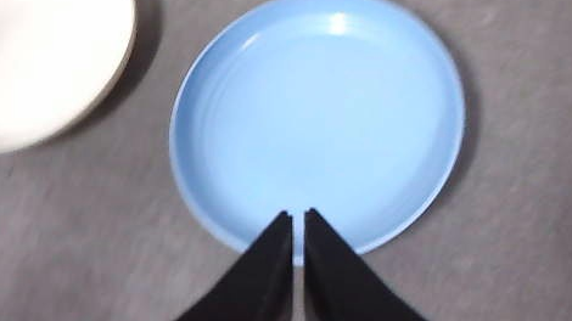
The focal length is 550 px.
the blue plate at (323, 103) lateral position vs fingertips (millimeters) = 19 right
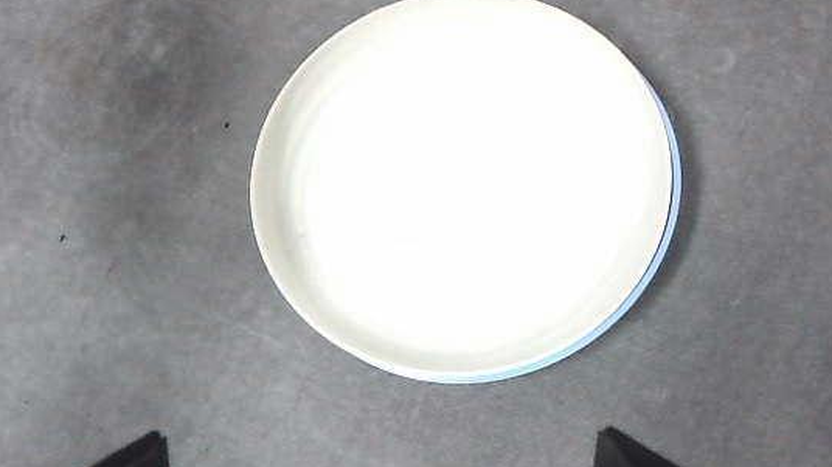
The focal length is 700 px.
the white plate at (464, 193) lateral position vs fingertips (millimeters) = 43 right
